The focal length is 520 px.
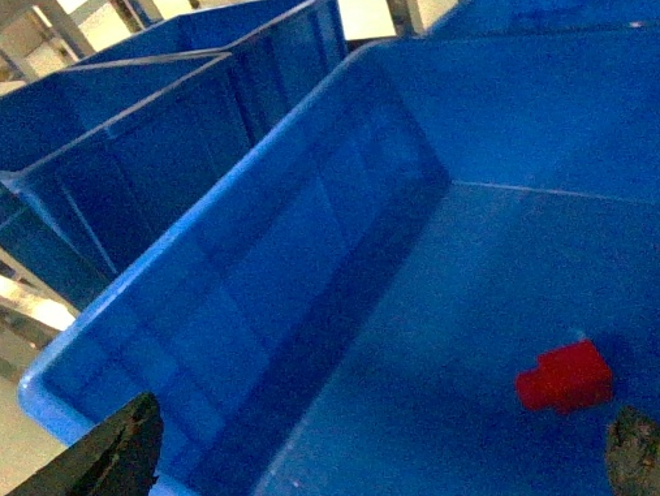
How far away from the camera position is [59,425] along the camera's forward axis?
0.867ft

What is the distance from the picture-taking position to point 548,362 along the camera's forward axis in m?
0.357

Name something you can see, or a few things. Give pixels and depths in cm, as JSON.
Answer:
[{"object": "red block", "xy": [564, 376], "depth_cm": 34.4}, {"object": "dark blue ribbed crate", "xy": [237, 313], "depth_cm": 40.9}]

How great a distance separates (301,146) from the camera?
0.460 m

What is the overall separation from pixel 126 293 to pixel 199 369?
88 millimetres

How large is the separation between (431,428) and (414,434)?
0.013 m

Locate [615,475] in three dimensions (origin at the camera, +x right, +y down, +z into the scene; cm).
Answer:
(5.2, 4.1, 9.3)

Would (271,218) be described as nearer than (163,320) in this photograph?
No

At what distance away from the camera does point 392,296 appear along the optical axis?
0.478 m

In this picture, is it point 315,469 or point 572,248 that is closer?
point 315,469

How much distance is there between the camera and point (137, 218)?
0.623 metres

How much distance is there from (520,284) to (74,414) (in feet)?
1.160

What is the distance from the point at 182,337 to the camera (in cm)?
36.4

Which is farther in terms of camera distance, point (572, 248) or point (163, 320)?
point (572, 248)

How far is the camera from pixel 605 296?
0.415m

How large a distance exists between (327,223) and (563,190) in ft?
0.758

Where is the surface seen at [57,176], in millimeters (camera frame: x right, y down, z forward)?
(-271, -71, 522)

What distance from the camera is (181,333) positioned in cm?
36.3
